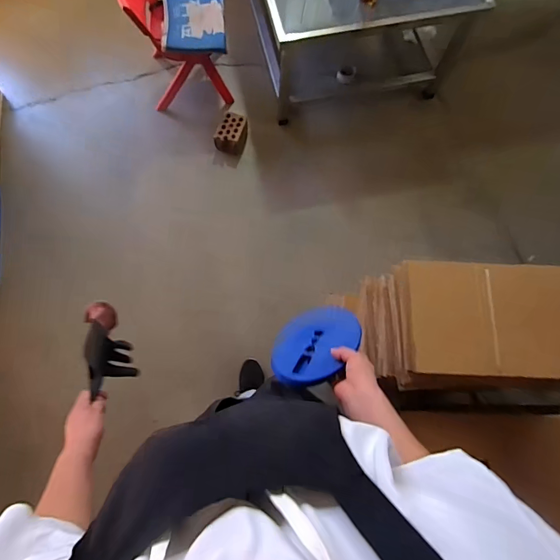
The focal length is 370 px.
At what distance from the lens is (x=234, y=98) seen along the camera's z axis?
5.990 ft

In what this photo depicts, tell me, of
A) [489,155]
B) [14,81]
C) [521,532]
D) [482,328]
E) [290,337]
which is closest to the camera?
[521,532]

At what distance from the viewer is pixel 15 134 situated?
1675mm

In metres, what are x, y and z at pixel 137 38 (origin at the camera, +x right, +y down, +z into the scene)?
(-0.694, -1.170, 1.752)

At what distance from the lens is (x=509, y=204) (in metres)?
1.65

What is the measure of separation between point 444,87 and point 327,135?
53.4 cm

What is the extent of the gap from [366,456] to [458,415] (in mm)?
1300

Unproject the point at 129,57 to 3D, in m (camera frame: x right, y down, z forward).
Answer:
(-0.736, -1.088, 1.769)

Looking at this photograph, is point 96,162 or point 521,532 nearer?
point 521,532

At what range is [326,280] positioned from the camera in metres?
1.91

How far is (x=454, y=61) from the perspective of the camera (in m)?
1.59

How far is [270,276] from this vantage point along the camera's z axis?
2.00 meters

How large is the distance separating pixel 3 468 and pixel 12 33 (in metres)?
2.09

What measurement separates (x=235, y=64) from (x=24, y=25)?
0.97 metres

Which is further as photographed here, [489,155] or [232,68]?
[232,68]

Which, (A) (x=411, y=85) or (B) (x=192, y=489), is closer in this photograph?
(B) (x=192, y=489)

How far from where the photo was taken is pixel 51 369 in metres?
1.85

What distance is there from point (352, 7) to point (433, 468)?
159.4 cm

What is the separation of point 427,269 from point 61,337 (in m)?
1.81

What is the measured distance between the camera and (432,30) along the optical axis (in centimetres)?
177.1

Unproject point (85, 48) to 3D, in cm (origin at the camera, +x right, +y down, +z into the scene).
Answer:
(-93.8, -111.5, 172.9)

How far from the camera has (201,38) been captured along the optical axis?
1.46 metres

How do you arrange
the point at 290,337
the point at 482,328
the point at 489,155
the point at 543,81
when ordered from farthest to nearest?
the point at 489,155 > the point at 543,81 > the point at 482,328 > the point at 290,337
